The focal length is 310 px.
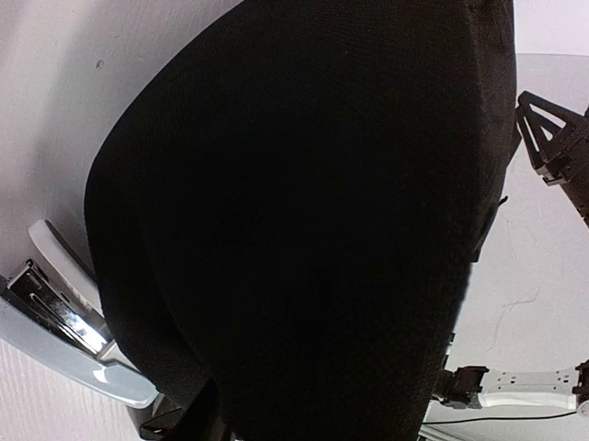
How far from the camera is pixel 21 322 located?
88 mm

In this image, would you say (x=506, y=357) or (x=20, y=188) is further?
(x=506, y=357)

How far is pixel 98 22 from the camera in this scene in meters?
0.116

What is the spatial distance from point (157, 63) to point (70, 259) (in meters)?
0.107

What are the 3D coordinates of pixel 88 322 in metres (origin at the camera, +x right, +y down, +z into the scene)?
(-0.086, 0.046, 0.112)

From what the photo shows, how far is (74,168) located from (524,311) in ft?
2.780

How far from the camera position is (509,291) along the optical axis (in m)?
0.608

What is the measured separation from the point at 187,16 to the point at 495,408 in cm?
95.5

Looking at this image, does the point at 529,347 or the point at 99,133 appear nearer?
the point at 99,133

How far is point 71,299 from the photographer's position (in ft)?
0.349

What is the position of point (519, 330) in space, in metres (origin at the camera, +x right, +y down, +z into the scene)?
(0.563, 0.280, 0.578)

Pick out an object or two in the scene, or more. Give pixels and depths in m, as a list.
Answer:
- stapler [64,316]: 0.104 m

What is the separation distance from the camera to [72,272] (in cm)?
10.4

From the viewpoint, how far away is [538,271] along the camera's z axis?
0.562 metres

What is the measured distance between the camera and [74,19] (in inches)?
4.17

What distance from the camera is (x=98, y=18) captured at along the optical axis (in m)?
0.114

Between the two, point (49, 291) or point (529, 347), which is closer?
point (49, 291)

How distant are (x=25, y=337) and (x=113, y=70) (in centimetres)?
12.9
